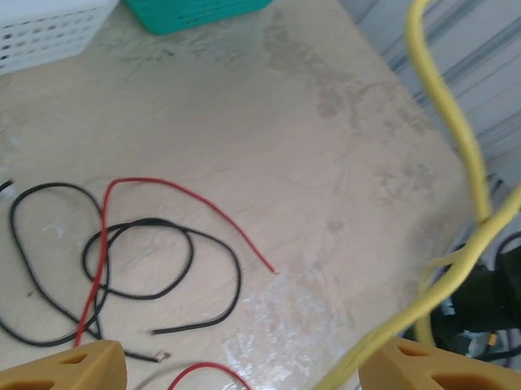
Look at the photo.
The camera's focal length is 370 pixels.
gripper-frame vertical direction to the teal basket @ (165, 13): Up.
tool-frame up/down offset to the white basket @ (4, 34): 75 millimetres up.
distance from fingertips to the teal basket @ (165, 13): 346 millimetres.
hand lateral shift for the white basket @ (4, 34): 146 millimetres left.
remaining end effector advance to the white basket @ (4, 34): 182 millimetres.
